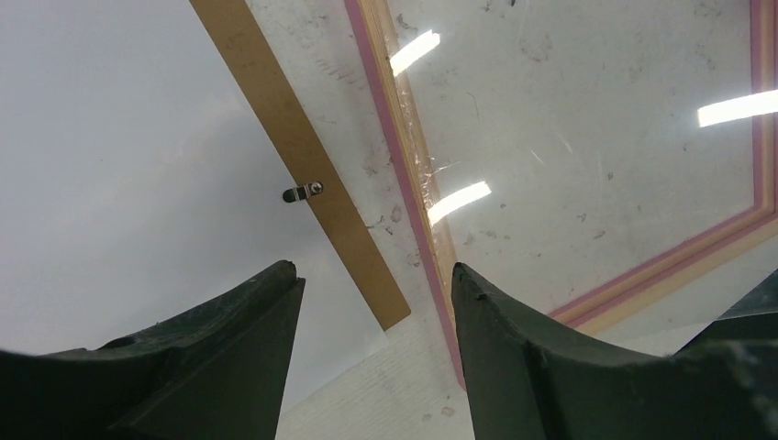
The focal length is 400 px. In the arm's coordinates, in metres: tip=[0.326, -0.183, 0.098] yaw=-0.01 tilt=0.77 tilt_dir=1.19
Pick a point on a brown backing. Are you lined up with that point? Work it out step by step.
Brown backing: at (341, 233)
Going straight down, the gripper lands at: (329, 228)
Offset right in the picture ≈ 0.007 m
Offset up in the picture ≈ -0.003 m
Picture right, in the arm's axes = (cos(yaw), sin(yaw)) = (cos(-0.01), sin(-0.01)) = (1.000, -0.010)
Picture up, in the arm's axes = (-sin(yaw), cos(yaw)) = (0.010, 1.000)
Move = offset right · picture right + offset up · picture up = 0.007 · (1.000, -0.010) + (-0.003) · (0.010, 1.000) = (0.007, -0.003) m
New position = tip + move = (0.326, -0.183) + (0.007, -0.003) = (0.333, -0.186) m
Length of the move = √(0.007² + (-0.003)²) = 0.008 m
Lined up (within 0.02 m)? 0.008 < 0.02, so yes
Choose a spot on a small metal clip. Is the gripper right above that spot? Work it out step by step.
Small metal clip: at (301, 192)
Going straight down, the gripper lands at: (329, 228)
Offset right in the picture ≈ -0.016 m
Offset up in the picture ≈ 0.022 m
Picture right, in the arm's axes = (cos(yaw), sin(yaw)) = (cos(-0.01), sin(-0.01)) = (1.000, -0.010)
Picture up, in the arm's axes = (-sin(yaw), cos(yaw)) = (0.010, 1.000)
Move = offset right · picture right + offset up · picture up = -0.016 · (1.000, -0.010) + 0.022 · (0.010, 1.000) = (-0.016, 0.022) m
New position = tip + move = (0.326, -0.183) + (-0.016, 0.022) = (0.310, -0.161) m
Length of the move = √((-0.016)² + 0.022²) = 0.027 m
Lined up (within 0.02 m)? 0.027 ≥ 0.02, so no
